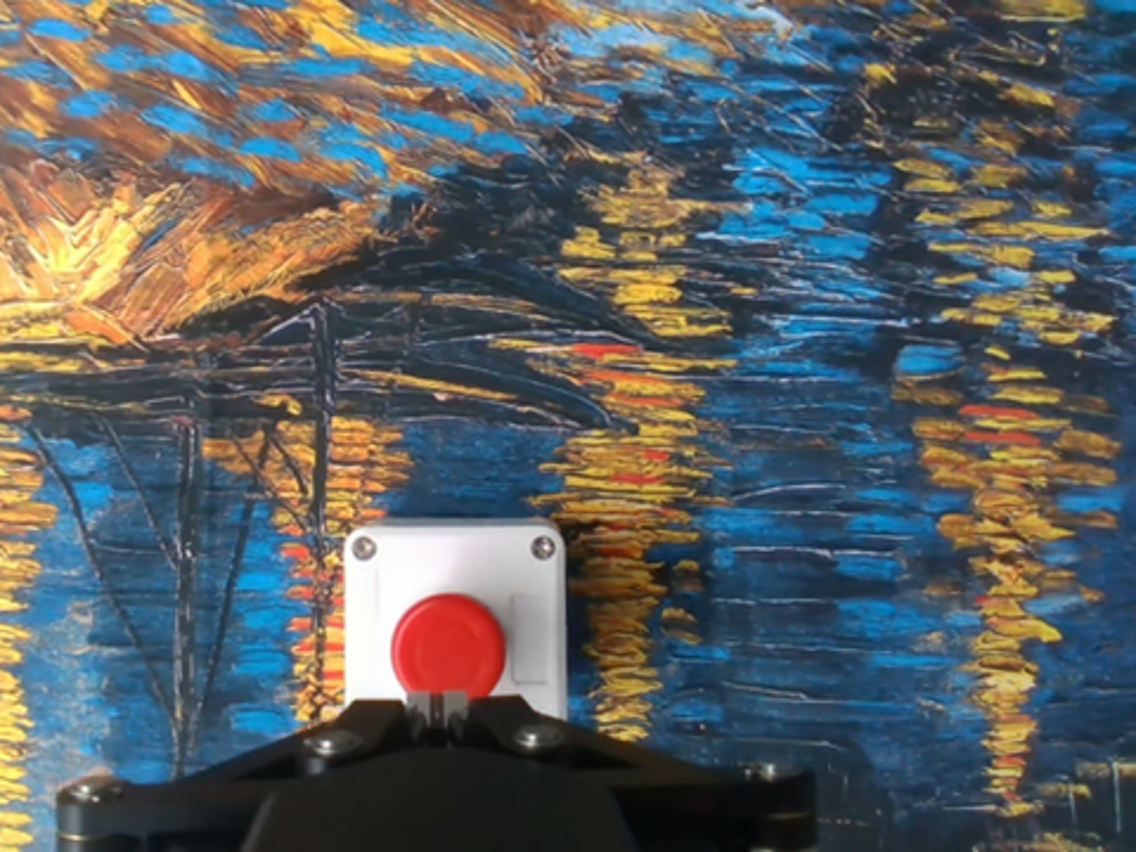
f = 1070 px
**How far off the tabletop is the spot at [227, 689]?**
~0.0 centimeters.

